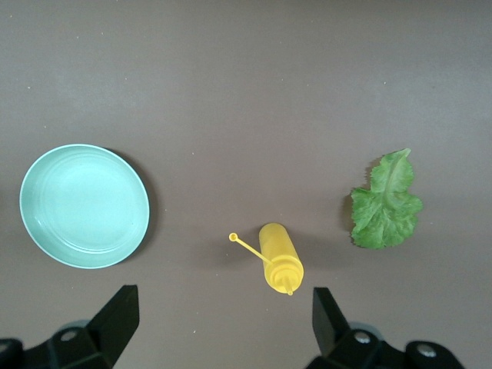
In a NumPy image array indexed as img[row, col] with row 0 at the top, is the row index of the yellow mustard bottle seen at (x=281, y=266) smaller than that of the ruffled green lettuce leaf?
No.

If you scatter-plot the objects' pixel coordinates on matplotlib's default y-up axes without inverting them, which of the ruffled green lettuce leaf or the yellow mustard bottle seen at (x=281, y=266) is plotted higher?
The yellow mustard bottle.

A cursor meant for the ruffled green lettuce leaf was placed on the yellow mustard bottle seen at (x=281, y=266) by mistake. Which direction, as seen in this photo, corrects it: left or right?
Right.

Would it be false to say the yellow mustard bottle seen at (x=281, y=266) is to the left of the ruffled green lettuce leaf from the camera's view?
No.

